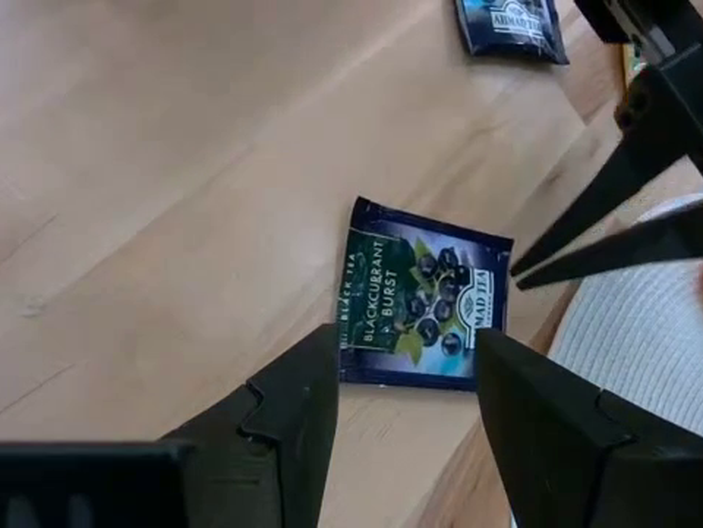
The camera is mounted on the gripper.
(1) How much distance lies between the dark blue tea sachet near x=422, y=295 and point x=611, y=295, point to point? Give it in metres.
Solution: 0.112 m
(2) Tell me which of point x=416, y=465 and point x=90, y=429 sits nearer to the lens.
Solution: Point x=90, y=429
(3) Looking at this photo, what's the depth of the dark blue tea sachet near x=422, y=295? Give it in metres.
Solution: 0.178 m
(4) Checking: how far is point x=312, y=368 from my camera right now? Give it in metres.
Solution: 0.080 m
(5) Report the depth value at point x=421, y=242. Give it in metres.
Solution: 0.181 m
